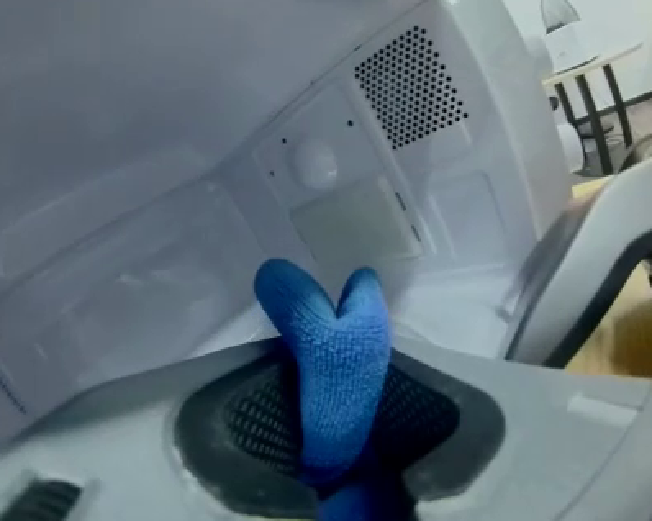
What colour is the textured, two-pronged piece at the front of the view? Bright blue
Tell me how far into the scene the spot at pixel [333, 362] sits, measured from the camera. ~7.3 cm
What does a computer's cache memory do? It keeps frequently used data close to the processor so it can be reached more quickly.
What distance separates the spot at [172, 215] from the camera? ~23.4 cm
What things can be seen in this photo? A two-pronged knit-covered piece on a dark mesh base, a pale appliance-like cavity with a panel and a patch of small holes, and a table in the background.
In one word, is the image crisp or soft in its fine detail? Soft
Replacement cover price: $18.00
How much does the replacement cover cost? $18.00
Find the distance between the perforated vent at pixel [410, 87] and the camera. ~10.9 cm
